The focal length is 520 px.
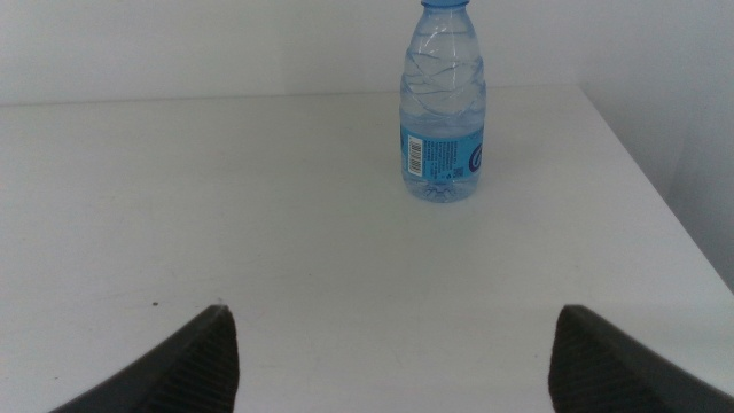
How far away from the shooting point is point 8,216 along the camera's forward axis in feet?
1.423

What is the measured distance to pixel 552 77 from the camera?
604 millimetres

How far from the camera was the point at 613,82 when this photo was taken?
0.602 m

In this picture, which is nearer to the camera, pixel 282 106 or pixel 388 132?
pixel 388 132

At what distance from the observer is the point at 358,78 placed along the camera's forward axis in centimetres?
61.6

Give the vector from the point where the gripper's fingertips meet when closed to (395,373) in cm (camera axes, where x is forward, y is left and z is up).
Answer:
(17.7, -0.9, -6.3)

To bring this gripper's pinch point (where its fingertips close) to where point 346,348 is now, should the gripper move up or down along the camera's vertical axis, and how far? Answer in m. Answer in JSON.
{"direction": "down", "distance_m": 0.054}

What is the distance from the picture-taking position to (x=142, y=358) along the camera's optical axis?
91 millimetres

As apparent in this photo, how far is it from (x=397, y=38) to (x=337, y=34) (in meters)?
0.067

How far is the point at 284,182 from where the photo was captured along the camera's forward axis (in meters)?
0.463

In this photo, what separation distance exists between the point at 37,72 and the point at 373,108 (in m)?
0.412

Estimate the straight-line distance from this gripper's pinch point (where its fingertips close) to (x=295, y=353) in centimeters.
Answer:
20.4

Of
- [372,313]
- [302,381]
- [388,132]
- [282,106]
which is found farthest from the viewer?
[282,106]

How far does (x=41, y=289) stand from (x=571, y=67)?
559mm

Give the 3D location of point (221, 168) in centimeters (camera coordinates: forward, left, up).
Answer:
(48.7, 13.6, 3.5)

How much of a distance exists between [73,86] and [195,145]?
0.767 ft

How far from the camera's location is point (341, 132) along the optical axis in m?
0.539

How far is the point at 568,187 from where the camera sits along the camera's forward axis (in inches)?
17.23

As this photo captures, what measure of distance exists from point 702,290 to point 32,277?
1.496ft

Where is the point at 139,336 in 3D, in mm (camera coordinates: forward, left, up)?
(325, 142, -81)

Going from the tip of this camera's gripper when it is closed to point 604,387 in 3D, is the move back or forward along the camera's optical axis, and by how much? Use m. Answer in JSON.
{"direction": "back", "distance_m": 0.024}

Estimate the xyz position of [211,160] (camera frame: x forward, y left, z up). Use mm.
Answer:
(501, 150, 44)

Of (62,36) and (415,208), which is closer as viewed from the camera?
(415,208)

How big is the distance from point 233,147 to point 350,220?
0.175 meters

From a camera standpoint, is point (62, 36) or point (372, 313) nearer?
point (372, 313)

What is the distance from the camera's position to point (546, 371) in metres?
0.292

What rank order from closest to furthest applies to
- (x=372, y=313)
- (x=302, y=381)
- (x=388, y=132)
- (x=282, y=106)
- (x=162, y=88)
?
1. (x=302, y=381)
2. (x=372, y=313)
3. (x=388, y=132)
4. (x=282, y=106)
5. (x=162, y=88)
